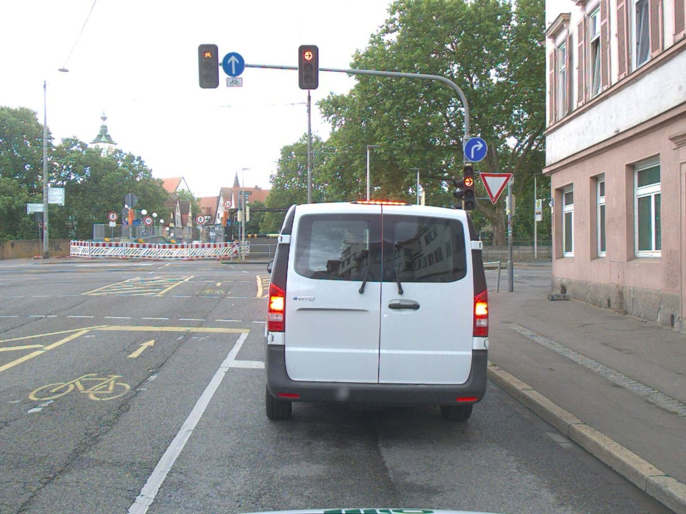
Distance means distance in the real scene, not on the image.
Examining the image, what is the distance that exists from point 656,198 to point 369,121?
31.7 metres

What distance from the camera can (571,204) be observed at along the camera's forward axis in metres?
18.5

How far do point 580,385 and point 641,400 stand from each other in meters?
0.74

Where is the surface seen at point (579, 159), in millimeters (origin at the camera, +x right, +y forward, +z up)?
(5783, 16945, 2281)

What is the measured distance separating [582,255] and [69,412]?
13.6 m

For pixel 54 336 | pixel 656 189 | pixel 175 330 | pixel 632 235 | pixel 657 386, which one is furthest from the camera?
pixel 632 235

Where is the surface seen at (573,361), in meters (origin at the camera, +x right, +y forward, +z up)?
(3.02, 9.11, -1.31)

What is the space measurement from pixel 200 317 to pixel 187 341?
2.97 meters

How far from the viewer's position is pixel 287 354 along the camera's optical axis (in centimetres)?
541

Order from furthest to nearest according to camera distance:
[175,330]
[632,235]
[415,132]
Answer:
[415,132] > [632,235] > [175,330]

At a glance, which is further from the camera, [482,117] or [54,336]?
[482,117]

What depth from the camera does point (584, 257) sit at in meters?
16.8

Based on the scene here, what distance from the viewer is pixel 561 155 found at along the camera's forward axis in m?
18.3

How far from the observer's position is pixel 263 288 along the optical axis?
20848mm

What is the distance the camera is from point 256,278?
2561cm

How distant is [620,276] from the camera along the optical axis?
14.5 meters

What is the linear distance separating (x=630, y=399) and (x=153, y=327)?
7969 millimetres

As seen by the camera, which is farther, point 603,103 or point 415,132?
point 415,132

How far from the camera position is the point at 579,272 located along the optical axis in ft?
56.6

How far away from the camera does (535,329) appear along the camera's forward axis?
12.2 meters

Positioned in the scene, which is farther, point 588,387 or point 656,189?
point 656,189

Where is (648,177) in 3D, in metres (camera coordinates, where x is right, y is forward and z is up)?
(6.16, 13.95, 1.54)

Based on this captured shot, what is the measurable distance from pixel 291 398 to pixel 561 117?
15517 millimetres
